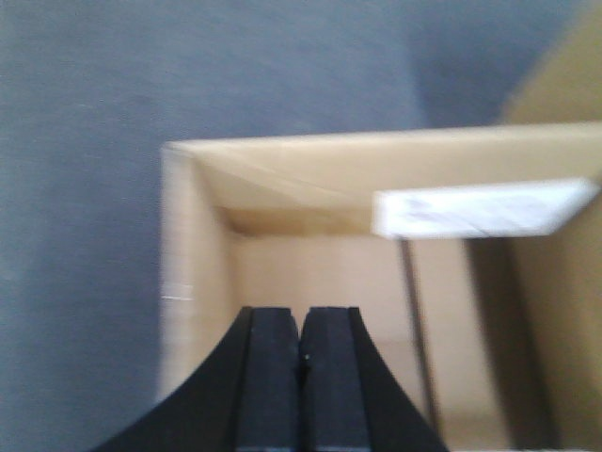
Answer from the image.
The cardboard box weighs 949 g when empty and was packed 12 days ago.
Operator: What's the camera's distance to pixel (242,100)? I need it in cm. Reply in plain English.
Robot: 37.3 cm from the camera.
Operator: What distance separates the open box at (309,273) from the camera? I need it in cm. Reply in plain English.
Robot: Maybe 30.8 cm.
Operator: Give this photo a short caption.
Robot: Gripper above an open cardboard box
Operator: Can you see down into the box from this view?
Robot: Yes, its top is open and the inside is visible.
Operator: How long would a straight line from the white label at (481,210) to the open box at (309,273) be? I need it in cm. Reply in plain English.
Robot: Around 11.6 cm.
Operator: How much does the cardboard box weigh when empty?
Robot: 949 g
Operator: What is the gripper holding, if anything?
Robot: Nothing; it looks empty.
Operator: Say the depth of the white label at (481,210). I need it in cm. Reply in plain English.
Robot: Maybe 24.3 cm.
